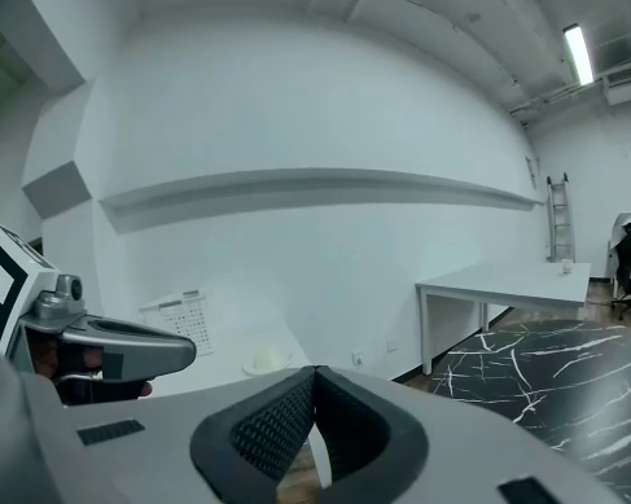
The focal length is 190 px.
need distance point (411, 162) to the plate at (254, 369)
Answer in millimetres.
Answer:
Approximately 1396 mm.
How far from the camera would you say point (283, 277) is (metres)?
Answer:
Approximately 1.022 m.
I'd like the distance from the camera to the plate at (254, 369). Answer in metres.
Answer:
Approximately 0.470 m.
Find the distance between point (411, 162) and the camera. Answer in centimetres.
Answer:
Approximately 116.3 cm.
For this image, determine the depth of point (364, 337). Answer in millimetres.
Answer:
Approximately 1144 mm.
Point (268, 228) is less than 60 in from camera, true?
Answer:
Yep.
